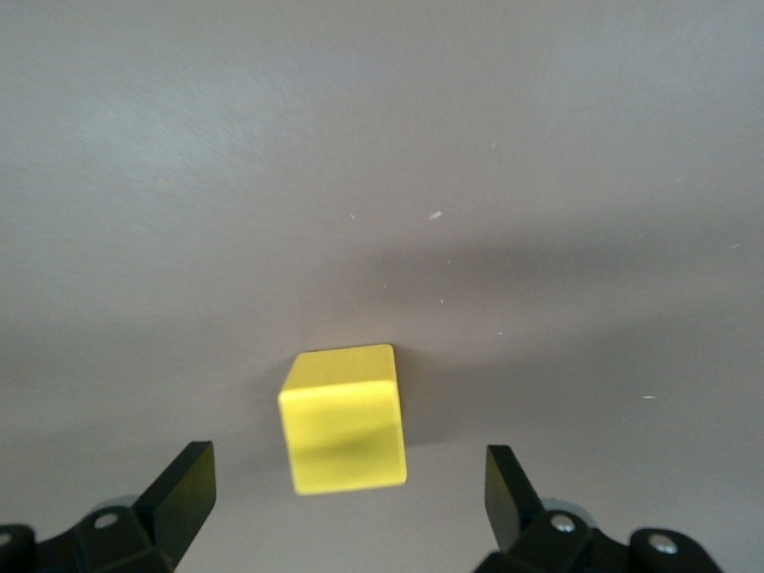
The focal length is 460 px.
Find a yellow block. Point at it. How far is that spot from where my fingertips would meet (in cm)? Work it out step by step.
Where the fingertips would meet: at (354, 456), depth: about 16.4 cm
Yellow block: at (345, 417), depth: about 18.7 cm
Forward = object depth - fingertip depth = 18.7 - 16.4 = 2.3 cm
Right of the fingertips: about -0.5 cm
Down from the fingertips: about -0.8 cm
Distance = sqrt(forward^2 + right^2 + down^2) = sqrt(2.3^2 + (-0.5)^2 + (-0.8)^2) = 2.5 cm
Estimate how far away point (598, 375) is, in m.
0.24
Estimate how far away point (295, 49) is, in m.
0.21
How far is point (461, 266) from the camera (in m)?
0.23
